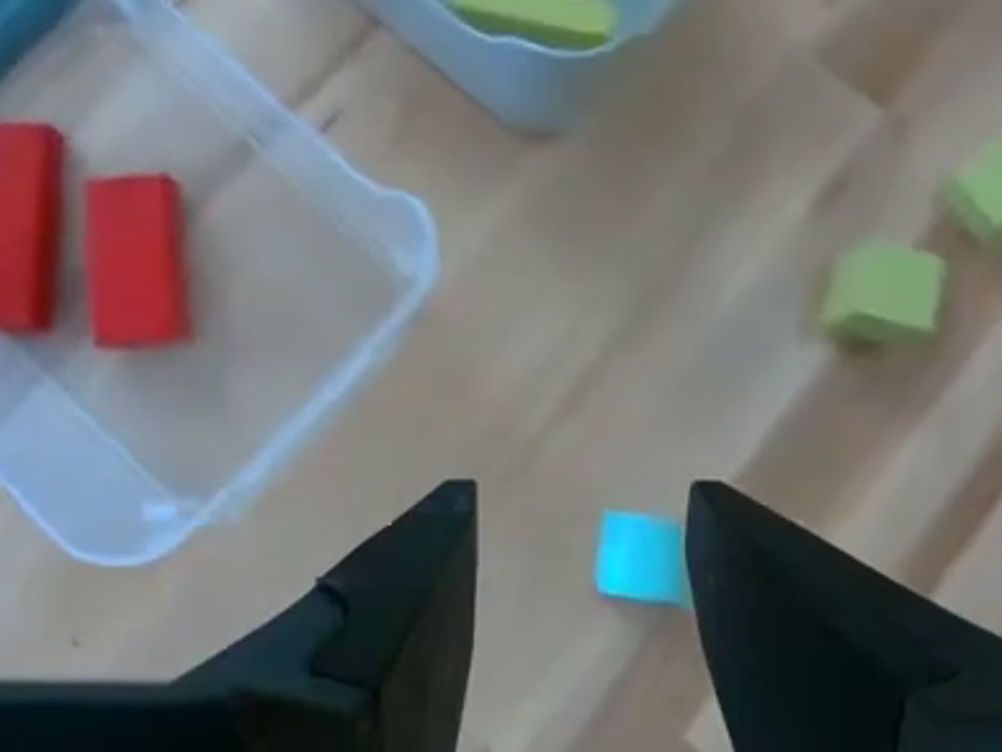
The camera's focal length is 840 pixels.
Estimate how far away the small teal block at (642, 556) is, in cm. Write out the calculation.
True size ≈ 3.1 cm
Opposite edges: (642, 513), (642, 601)
Size in the image = 601 - 513 = 88 px
Depth = focal length × true size / size in the image = 840 × 3.1 / 88 = 29.6 cm
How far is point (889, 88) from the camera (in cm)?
35.1
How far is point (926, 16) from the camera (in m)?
0.357
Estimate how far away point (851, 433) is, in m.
0.329
